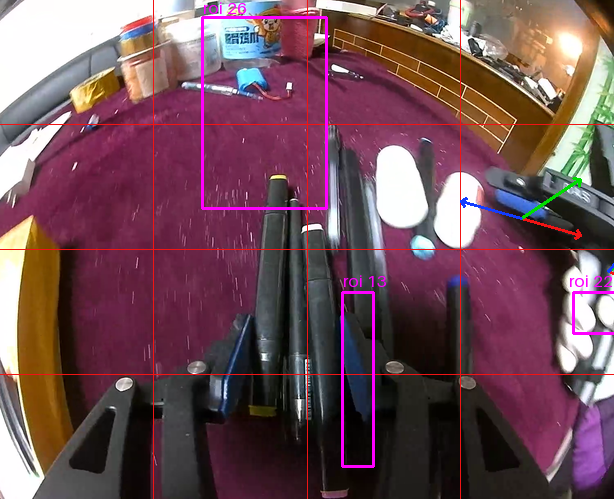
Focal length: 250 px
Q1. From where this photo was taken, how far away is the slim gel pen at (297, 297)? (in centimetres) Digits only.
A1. 11.7

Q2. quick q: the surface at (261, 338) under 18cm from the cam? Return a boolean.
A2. true

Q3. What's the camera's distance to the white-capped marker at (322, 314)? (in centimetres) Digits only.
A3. 10.8

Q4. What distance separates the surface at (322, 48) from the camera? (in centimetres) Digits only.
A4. 39.3

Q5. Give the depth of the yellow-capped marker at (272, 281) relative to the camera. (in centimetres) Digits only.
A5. 12.0

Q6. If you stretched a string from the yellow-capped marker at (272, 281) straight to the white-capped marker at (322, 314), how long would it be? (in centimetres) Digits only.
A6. 3.0

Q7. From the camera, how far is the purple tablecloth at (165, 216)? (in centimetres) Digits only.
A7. 15.8

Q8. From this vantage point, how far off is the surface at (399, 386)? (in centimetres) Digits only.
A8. 6.4

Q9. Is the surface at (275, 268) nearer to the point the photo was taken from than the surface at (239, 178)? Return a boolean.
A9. true

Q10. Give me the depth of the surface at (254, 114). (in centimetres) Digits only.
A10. 23.8

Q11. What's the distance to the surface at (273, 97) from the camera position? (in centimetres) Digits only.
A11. 26.0

